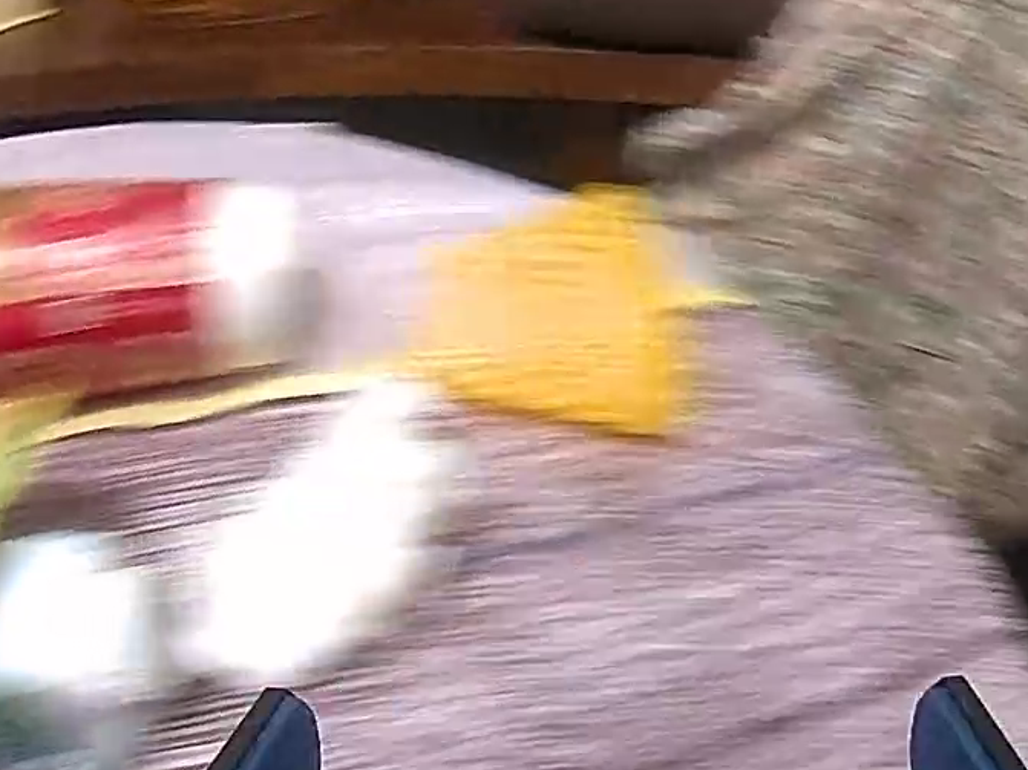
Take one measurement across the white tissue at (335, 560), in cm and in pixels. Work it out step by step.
Physical span ≈ 4.5 cm
Opposite edges: (265, 485), (389, 618)
Apparent span = √((389 − 265)² + (618 − 485)²) = 182 px
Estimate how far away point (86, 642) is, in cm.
16.0
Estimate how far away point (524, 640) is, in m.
0.23
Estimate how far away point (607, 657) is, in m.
0.23
